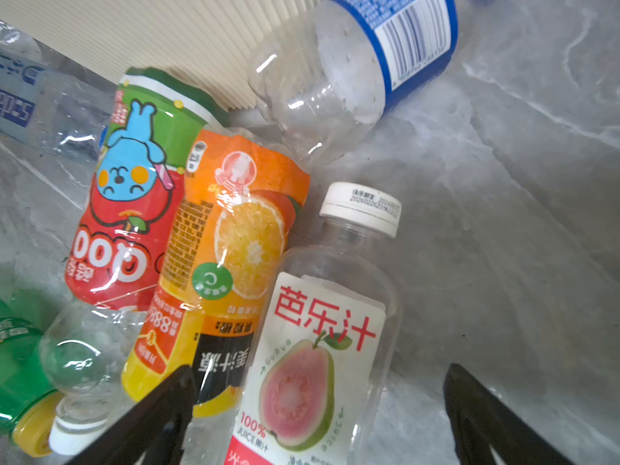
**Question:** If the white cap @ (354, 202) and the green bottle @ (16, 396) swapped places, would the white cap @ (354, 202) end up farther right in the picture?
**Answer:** no

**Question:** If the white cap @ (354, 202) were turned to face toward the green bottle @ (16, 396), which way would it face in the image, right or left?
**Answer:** left

